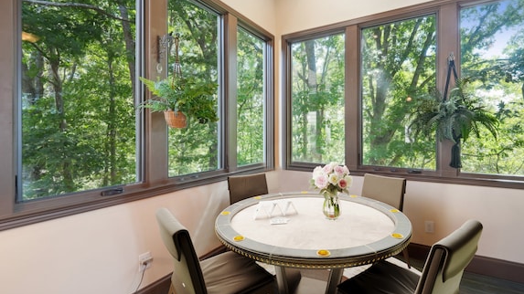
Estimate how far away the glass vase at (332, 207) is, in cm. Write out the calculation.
Endpoints: (331, 193), (331, 219)
Actual size ≈ 19.4 cm
Size in pixels = 219 - 193 = 26 px
Focal length ≈ 240 px
Distance from the camera = focal length · actual size / size in pixels = 240 · 19.4 / 26 = 179.1 cm
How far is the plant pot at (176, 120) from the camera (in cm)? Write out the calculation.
Endpoints: (164, 118), (186, 118)
Actual size ≈ 18.1 cm
Size in pixels = 186 - 164 = 22 px
Distance from the camera = focal length · actual size / size in pixels = 240 · 18.1 / 22 = 197.5 cm
